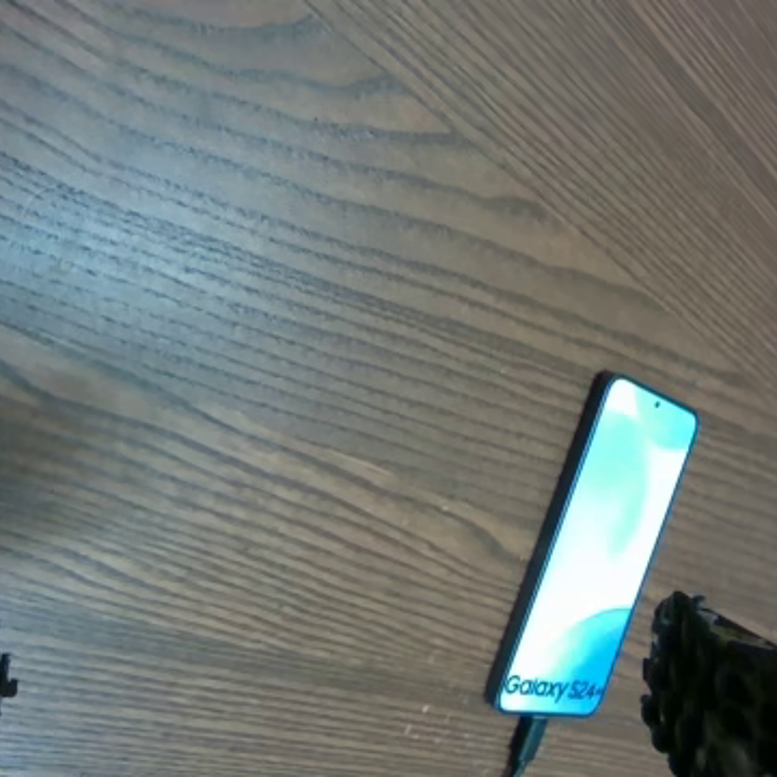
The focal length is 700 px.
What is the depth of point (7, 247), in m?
0.18
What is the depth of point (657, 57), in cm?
29.2
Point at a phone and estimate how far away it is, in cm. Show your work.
Pixel: (635, 439)
Endpoints: (535, 716), (651, 391)
Size in pixels = √((651 - 535)² + (716 - 391)²) = 345 px
Real size ≈ 15.6 cm
Depth = focal length · real size / size in pixels = 700 · 15.6 / 345 = 31.7 cm
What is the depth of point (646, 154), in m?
0.30
